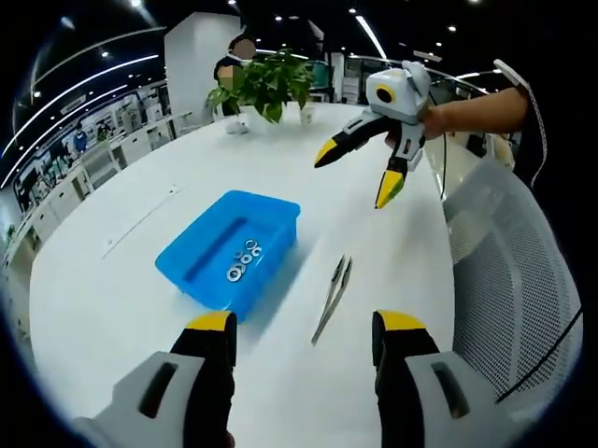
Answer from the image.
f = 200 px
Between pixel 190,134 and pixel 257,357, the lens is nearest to pixel 257,357.
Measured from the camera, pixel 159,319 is 17.8 centimeters away.
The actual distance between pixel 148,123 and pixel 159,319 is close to 388.8 centimeters.
